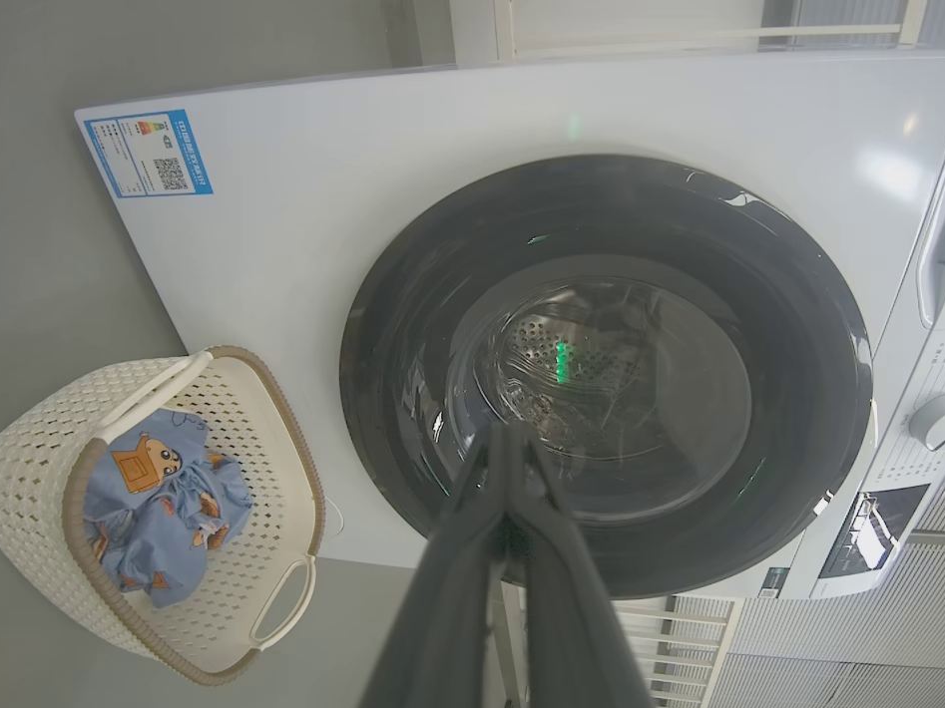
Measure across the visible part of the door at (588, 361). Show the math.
Physical span ≈ 43.6 cm
Opposite edges: (360, 288), (858, 449)
Span in the image = √((858 - 360)² + (449 - 288)²) = 523 px
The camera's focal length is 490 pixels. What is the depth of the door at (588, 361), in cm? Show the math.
Depth = focal length × physical span / span in the image = 490 × 43.6 / 523 = 40.8 cm
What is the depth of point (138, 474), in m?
0.393
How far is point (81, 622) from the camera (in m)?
0.379
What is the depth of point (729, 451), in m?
0.468
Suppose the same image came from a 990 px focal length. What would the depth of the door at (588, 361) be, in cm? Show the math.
Depth = focal length × physical span / span in the image = 990 × 43.6 / 523 = 82.5 cm
